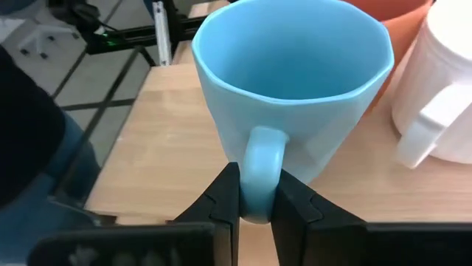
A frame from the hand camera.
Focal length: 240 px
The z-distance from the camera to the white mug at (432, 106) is 118 mm.
